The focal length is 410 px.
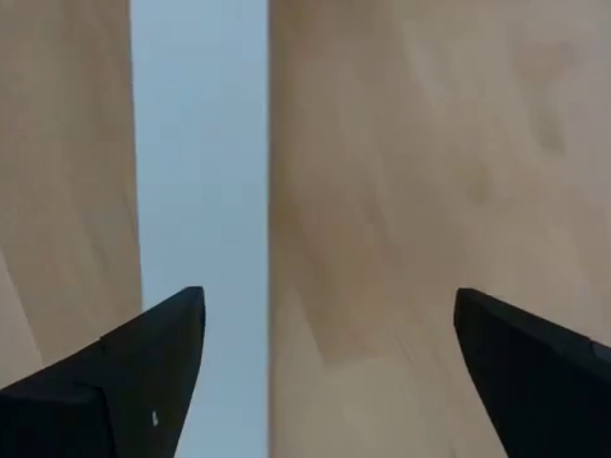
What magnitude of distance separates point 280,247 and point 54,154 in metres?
0.12

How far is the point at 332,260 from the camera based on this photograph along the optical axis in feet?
0.66

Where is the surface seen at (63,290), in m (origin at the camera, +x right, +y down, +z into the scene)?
(-0.122, 0.031, 0.202)

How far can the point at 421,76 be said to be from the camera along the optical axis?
0.647 feet

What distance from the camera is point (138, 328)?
7.7 cm

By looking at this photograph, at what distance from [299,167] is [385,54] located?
0.218ft

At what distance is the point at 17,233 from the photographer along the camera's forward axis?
201 millimetres

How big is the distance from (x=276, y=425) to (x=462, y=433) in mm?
91

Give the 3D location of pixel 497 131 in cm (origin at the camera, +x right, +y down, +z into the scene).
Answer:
(9.0, -4.6, 19.8)

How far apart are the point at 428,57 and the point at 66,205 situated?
0.621ft

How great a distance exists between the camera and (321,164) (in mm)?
199

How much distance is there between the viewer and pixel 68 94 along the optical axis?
0.648 ft

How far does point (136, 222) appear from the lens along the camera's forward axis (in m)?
0.20

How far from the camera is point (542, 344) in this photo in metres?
0.07
